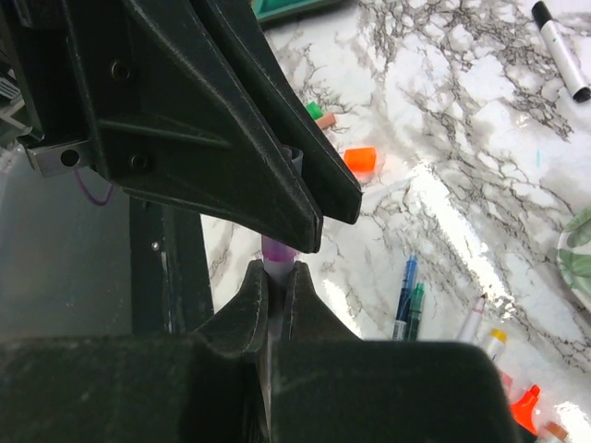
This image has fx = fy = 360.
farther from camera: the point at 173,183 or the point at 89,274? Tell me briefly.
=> I'd go with the point at 89,274.
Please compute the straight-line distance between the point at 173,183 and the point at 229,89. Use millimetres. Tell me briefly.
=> It's about 44 millimetres.
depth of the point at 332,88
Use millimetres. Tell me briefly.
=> Roughly 449 millimetres from the viewpoint.
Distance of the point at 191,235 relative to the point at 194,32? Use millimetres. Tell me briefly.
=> My estimate is 389 millimetres.
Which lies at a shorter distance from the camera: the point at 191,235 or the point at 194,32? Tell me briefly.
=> Going with the point at 194,32.
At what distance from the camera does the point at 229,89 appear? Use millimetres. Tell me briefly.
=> The camera is 97 millimetres from the point at 229,89.
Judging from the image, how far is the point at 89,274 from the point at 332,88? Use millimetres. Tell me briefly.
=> 436 millimetres or so.
